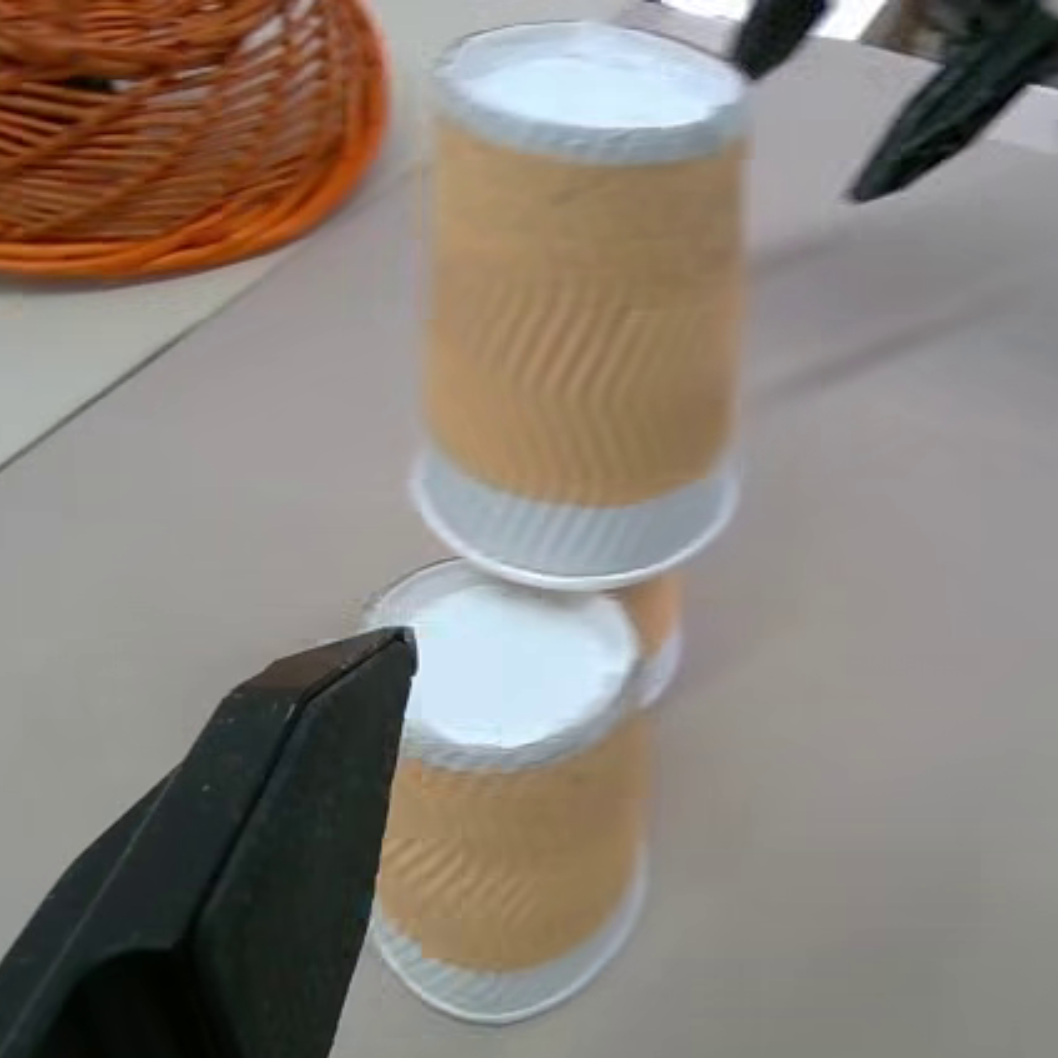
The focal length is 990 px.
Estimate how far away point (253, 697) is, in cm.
7.7
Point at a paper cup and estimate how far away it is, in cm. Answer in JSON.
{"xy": [587, 218], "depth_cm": 14.9}
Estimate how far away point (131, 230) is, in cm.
38.4
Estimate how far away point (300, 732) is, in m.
0.074
